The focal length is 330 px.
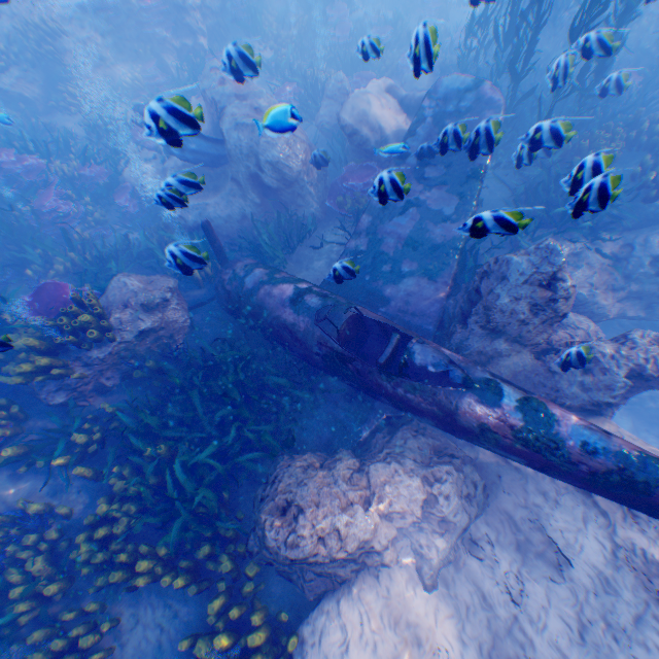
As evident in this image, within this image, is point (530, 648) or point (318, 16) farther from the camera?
point (318, 16)

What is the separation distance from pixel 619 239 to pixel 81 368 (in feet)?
39.6

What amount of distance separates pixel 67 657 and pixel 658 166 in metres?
14.1

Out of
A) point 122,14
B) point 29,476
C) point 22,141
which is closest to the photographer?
point 29,476

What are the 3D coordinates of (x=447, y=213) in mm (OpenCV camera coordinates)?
(2461, -2418, 6879)

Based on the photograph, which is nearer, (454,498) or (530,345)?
(454,498)

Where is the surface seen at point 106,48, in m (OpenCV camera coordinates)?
(-8.35, -10.50, 12.34)

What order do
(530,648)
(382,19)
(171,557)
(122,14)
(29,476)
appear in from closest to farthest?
(530,648) < (171,557) < (29,476) < (122,14) < (382,19)

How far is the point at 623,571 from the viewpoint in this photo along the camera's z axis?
399 centimetres

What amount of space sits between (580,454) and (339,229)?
6.90 meters

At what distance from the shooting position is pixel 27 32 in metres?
11.3

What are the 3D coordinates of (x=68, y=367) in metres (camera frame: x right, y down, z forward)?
(-4.66, 0.67, 5.88)

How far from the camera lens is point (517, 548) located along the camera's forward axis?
4.48 meters

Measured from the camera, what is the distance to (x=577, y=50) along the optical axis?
16.2ft

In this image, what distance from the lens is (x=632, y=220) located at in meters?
8.03

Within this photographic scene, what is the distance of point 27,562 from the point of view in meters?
4.74

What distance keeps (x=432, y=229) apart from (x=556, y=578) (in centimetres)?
597

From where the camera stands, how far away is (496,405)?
4074mm

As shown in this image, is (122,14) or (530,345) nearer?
(530,345)

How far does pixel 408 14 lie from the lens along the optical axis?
57.4 feet

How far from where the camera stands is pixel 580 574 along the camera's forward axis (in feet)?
13.3

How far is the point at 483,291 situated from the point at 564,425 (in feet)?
7.46

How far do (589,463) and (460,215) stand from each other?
4940mm
